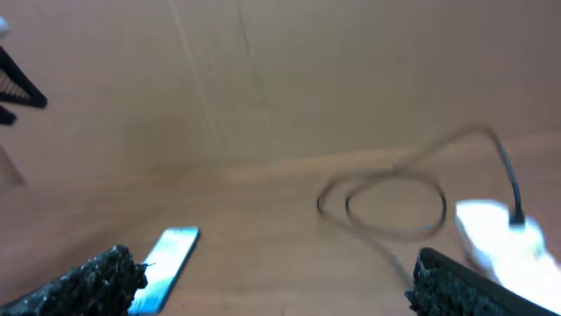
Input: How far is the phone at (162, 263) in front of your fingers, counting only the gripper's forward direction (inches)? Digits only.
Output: 10.6
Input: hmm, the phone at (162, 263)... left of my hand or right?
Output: left
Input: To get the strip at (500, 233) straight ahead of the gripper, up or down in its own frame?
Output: down
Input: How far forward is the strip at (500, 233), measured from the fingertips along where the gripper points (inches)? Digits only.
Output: 7.0
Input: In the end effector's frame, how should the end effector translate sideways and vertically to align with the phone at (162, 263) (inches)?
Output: left: 7.3 and down: 10.8
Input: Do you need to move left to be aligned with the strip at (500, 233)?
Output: no
